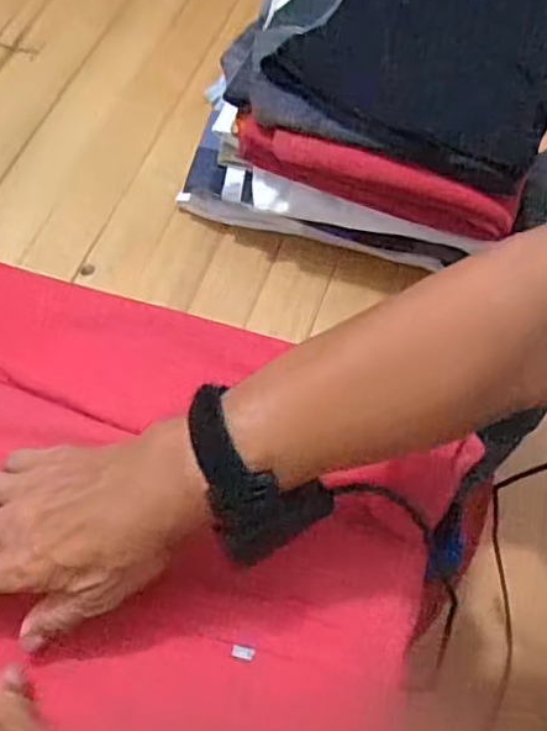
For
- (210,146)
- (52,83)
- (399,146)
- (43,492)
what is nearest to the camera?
(43,492)

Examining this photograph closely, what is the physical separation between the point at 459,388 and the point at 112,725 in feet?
0.954

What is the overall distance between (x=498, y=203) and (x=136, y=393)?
0.296m

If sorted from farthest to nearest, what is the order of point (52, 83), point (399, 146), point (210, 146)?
point (52, 83) > point (210, 146) > point (399, 146)

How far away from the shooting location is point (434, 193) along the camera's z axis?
520mm

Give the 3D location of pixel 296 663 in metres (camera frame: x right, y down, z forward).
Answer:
(0.015, 0.186, 0.464)

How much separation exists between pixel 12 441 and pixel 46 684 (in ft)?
0.578

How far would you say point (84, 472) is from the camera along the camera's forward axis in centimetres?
42.1

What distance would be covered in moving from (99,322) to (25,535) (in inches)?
8.02

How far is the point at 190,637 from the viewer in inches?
18.27

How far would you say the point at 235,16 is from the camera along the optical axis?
86.7cm

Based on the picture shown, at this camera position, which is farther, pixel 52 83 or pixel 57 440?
pixel 52 83

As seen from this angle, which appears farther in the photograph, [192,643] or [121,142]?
[121,142]

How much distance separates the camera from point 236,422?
1.248 feet

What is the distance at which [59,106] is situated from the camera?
0.815 meters

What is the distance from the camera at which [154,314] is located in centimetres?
58.2

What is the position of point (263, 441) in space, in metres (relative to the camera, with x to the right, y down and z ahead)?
(-0.005, 0.038, 0.370)

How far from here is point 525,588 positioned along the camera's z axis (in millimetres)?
867

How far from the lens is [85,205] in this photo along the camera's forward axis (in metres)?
0.846

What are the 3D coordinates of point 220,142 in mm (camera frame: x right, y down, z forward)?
(-44, -187, 613)

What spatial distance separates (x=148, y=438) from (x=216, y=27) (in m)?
0.635

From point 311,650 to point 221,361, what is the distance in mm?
215

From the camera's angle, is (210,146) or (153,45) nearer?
(210,146)
